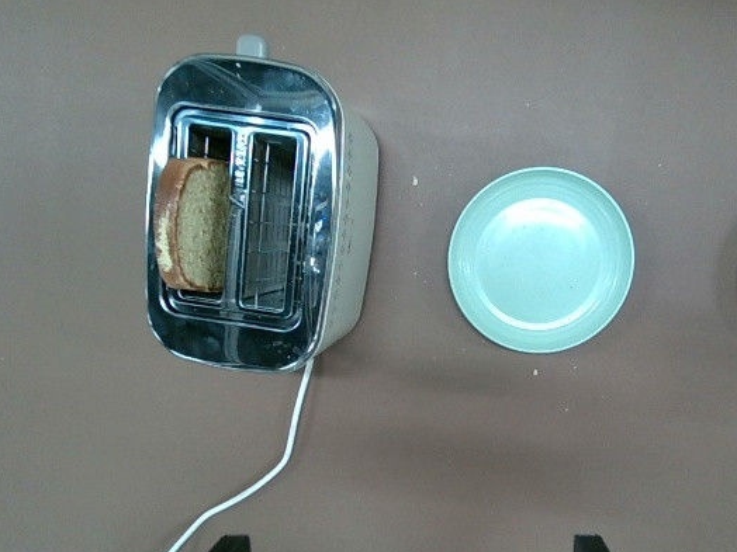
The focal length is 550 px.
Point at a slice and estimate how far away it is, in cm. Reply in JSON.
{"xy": [193, 190], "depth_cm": 40.9}
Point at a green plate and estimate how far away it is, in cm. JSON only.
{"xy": [543, 249], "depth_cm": 59.9}
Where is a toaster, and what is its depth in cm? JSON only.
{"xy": [298, 152], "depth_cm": 42.0}
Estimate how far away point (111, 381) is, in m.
0.658
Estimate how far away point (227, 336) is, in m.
0.449
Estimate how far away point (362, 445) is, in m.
0.657
